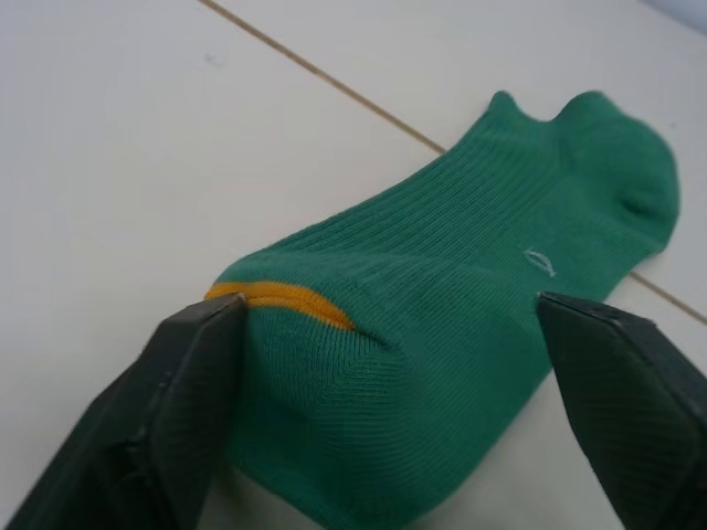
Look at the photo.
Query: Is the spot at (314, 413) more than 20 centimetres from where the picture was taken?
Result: no
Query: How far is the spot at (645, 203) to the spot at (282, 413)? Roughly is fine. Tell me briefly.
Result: Around 17 centimetres, point to point.
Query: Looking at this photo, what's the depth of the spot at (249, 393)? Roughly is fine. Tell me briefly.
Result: It's roughly 8 centimetres from the lens.
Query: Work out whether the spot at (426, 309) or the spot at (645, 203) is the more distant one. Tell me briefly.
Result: The spot at (645, 203) is the farther one.
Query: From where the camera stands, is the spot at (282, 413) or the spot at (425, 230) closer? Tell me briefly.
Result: I'd say the spot at (282, 413).
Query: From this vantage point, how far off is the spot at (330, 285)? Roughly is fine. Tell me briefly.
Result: Roughly 9 centimetres.
